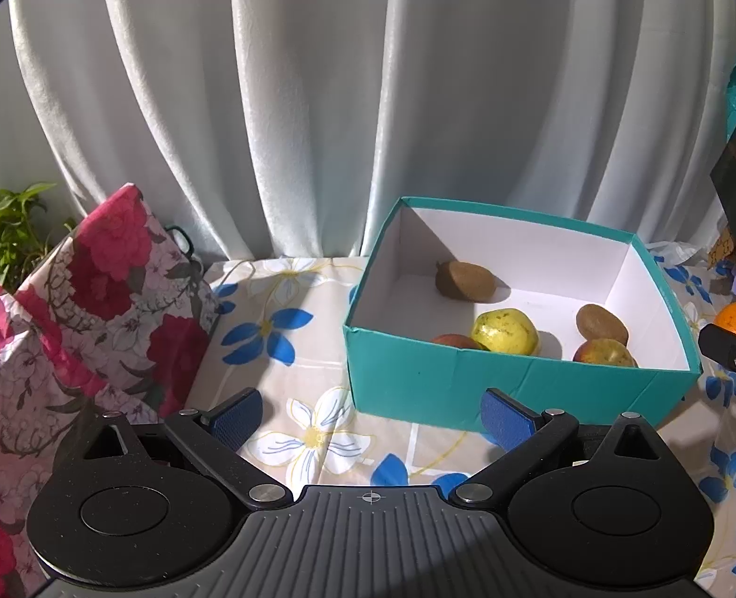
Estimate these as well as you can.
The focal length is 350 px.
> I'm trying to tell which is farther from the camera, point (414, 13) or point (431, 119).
point (431, 119)
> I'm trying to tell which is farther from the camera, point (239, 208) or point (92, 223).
point (239, 208)
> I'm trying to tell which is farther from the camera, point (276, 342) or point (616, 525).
point (276, 342)
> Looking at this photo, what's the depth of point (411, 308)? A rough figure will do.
40 centimetres
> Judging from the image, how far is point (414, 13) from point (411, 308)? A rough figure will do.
32 centimetres
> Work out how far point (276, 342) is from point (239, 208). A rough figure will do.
20 centimetres
